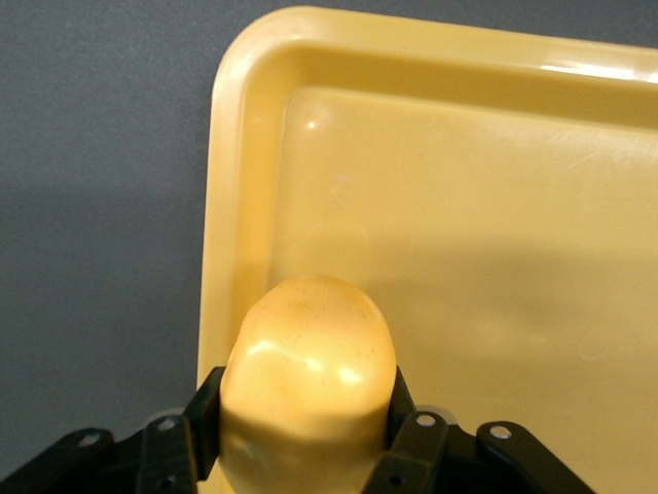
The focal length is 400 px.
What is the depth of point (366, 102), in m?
0.18
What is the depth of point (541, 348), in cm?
20.7
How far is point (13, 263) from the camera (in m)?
0.21
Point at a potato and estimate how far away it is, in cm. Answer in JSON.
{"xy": [309, 360], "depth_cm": 12.2}
